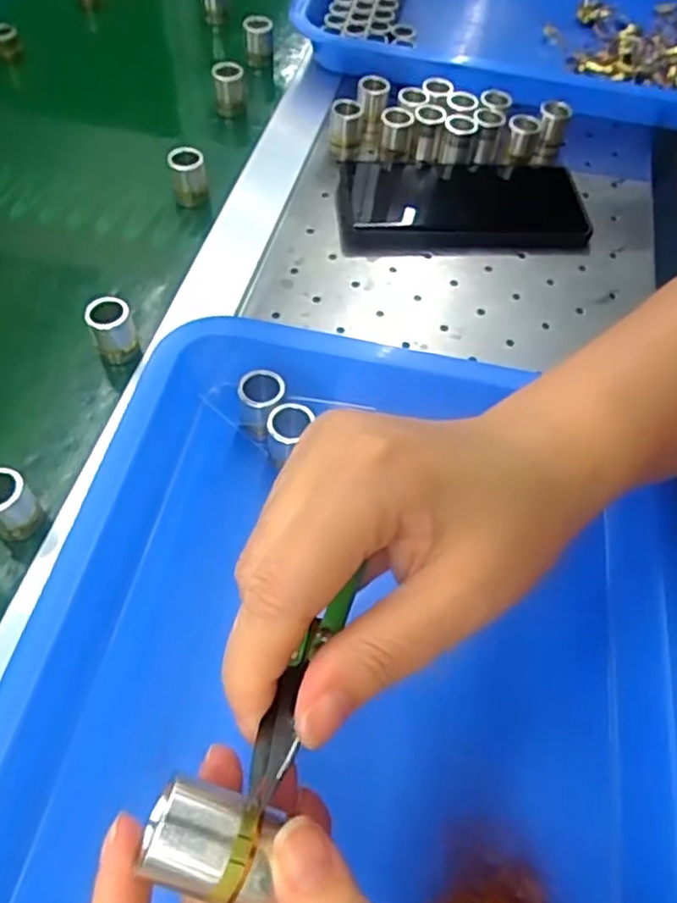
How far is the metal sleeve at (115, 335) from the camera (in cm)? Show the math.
Opposite edges: (99, 297), (128, 362)
Physical size across the view ≈ 3.9 cm
Size in pixels = √((128 - 99)² + (362 - 297)²) = 71 px
Focal length ≈ 680 px
Distance = focal length × physical size / size in pixels = 680 × 3.9 / 71 = 37.4 cm
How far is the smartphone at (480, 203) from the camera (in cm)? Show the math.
Opposite edges: (335, 208), (584, 208)
Physical size across the view ≈ 16.9 cm
Size in pixels = 584 - 335 = 249 px
Distance = focal length × physical size / size in pixels = 680 × 16.9 / 249 = 46.2 cm
